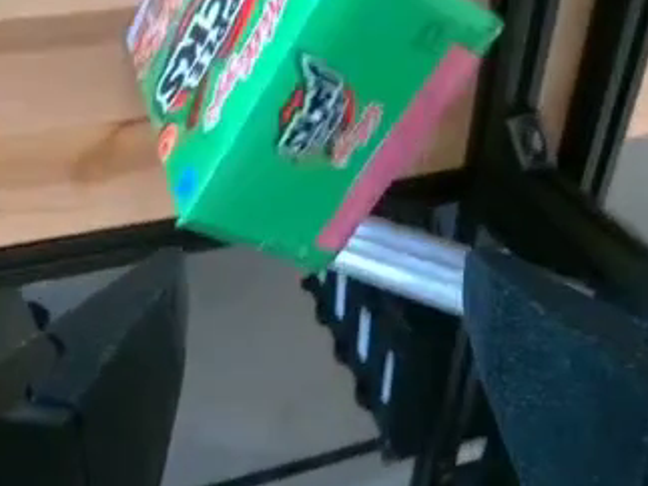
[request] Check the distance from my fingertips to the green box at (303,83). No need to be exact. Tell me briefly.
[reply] The Euclidean distance from the gripper fingertips to the green box at (303,83) is 48mm.
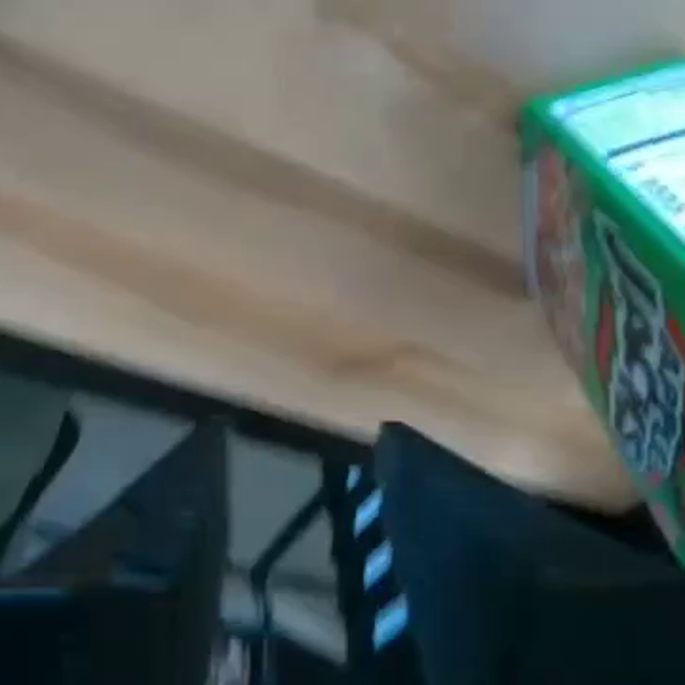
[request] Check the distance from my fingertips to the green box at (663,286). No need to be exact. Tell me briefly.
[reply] The Euclidean distance from the gripper fingertips to the green box at (663,286) is 72mm.
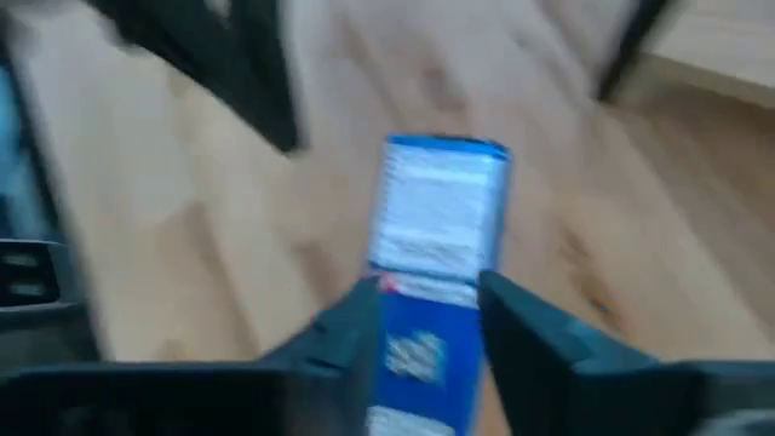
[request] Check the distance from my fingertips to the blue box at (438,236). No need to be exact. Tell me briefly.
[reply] The Euclidean distance from the gripper fingertips to the blue box at (438,236) is 24mm.
